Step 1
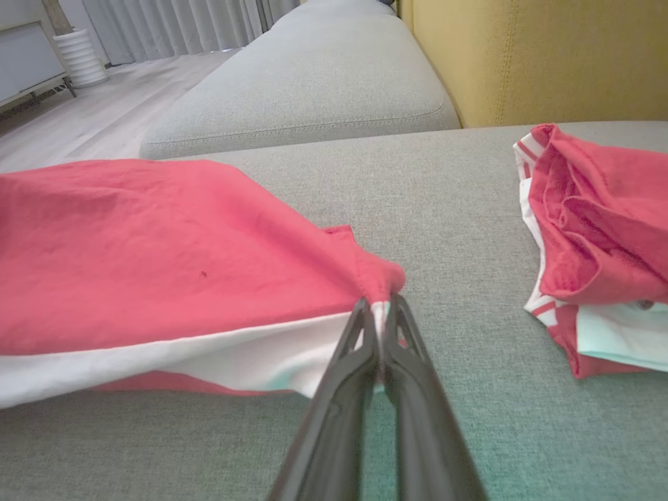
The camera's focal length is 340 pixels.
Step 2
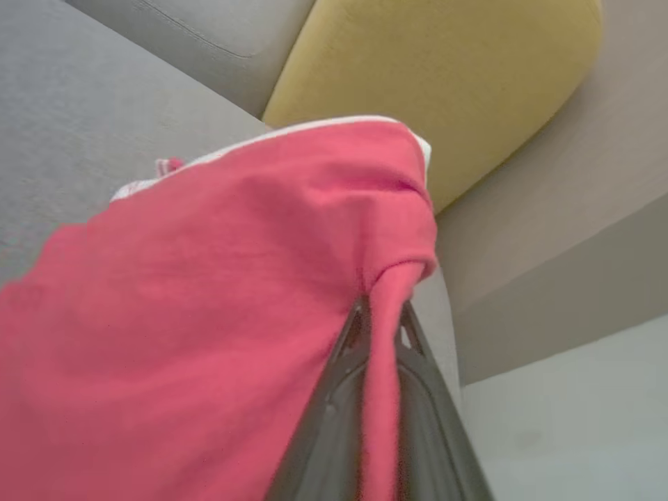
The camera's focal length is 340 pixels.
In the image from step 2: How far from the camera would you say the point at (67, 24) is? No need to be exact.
32cm
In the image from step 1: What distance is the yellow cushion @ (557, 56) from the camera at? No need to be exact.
42cm
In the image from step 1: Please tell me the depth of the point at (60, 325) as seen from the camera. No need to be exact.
15cm
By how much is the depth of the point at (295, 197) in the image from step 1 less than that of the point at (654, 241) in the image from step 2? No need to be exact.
4cm
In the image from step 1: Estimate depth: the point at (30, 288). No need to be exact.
17cm
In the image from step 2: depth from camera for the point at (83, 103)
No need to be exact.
28cm
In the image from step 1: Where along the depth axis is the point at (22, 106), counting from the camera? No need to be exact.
263cm
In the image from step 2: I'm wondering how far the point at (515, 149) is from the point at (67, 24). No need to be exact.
49cm
